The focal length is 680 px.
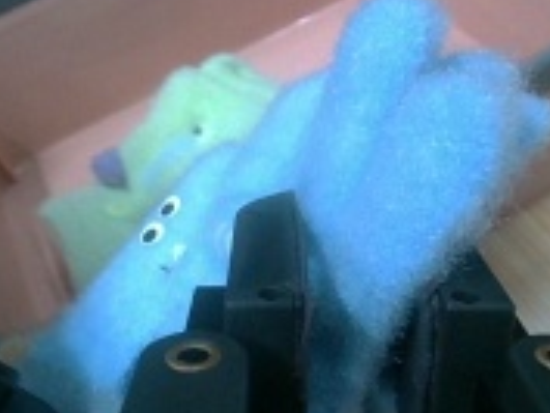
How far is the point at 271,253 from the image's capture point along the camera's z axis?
0.08 metres

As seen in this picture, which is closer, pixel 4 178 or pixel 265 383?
pixel 265 383

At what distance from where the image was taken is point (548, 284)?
0.837 ft

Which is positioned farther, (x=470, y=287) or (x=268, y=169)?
(x=268, y=169)

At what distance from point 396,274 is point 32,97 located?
0.975 ft

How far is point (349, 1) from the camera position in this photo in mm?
386

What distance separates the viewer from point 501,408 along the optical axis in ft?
0.23

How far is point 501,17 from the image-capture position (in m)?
0.32

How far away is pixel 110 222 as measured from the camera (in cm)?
31.4

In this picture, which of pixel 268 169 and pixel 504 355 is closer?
pixel 504 355

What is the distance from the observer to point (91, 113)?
35.8 cm

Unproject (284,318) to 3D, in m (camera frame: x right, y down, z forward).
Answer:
(0.001, 0.012, 0.072)

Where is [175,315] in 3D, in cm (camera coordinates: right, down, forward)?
(-1.6, 1.8, 11.0)

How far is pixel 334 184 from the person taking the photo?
3.62 inches

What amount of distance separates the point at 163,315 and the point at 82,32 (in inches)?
9.99

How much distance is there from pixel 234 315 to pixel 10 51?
28.8cm

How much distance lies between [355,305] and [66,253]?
25.0cm
